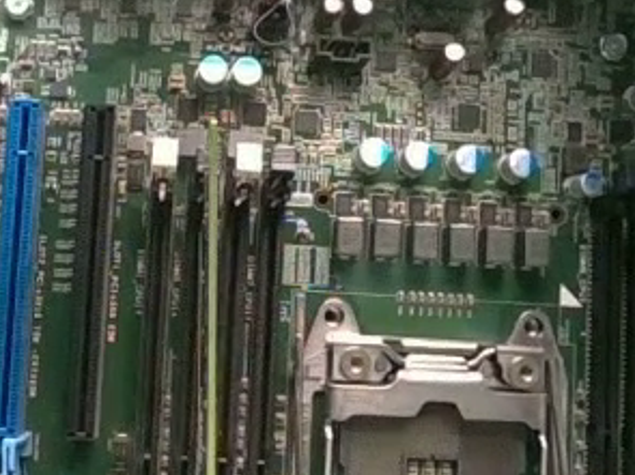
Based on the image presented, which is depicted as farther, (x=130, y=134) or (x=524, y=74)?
(x=524, y=74)

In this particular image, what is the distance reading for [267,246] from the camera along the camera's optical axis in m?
0.235

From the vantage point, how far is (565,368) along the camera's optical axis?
25.1 cm

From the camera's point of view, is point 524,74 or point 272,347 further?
point 524,74

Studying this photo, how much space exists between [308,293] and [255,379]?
0.093ft

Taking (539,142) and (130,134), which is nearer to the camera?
(130,134)

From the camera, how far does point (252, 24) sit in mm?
244

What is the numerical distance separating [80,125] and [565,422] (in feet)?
0.521

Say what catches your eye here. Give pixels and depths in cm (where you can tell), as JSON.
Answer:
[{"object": "empty processor socket", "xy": [427, 473], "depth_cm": 23.9}, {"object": "ram", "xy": [214, 355]}]

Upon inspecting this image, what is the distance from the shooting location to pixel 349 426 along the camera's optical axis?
23.4cm

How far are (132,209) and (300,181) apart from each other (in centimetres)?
4.8

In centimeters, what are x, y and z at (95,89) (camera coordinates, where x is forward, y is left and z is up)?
(23.4, 6.3, 4.2)

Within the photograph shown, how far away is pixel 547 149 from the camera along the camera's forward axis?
0.845ft

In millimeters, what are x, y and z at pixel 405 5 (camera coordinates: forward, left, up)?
(254, -24, 67)

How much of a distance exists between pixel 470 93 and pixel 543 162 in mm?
29

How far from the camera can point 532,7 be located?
0.261 meters

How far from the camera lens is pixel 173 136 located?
236 mm

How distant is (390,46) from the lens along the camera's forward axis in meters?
0.252
